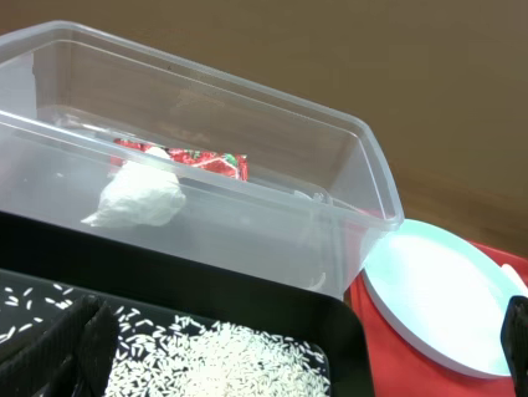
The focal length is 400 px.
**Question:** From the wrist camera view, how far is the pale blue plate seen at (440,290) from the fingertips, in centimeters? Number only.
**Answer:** 33.6

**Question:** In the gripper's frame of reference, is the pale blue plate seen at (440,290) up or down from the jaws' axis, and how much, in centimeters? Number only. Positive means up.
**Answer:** -20.4

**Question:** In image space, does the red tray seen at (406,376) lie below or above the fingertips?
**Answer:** below

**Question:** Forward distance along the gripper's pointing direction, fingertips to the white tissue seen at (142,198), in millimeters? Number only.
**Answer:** 153

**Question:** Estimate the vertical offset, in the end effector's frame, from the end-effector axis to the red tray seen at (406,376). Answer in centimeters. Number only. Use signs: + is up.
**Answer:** -19.6

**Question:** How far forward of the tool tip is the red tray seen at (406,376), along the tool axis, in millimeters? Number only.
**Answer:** 133

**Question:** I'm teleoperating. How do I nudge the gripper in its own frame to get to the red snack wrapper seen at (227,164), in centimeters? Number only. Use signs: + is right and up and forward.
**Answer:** [-8.6, -10.3, 30.9]

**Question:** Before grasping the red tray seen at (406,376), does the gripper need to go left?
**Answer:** no

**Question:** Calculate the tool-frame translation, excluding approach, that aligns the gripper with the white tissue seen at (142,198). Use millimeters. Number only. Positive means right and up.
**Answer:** [-107, -55]

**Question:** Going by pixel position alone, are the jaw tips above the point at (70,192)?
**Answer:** no

